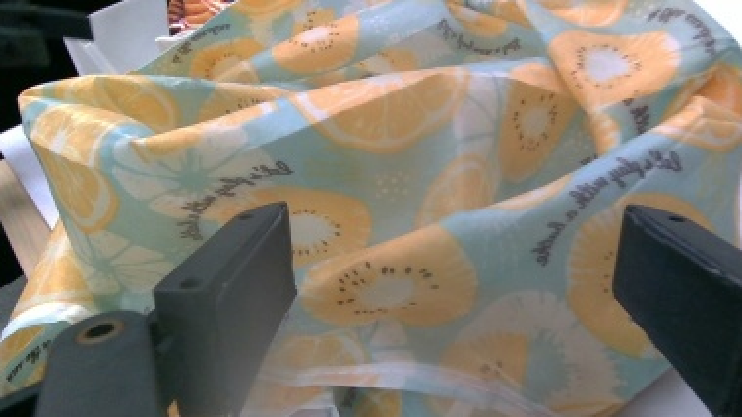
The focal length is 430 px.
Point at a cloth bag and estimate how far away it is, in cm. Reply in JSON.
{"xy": [441, 113], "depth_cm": 13.8}
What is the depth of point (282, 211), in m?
0.094
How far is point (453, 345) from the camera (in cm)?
14.1
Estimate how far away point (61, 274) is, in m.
0.179
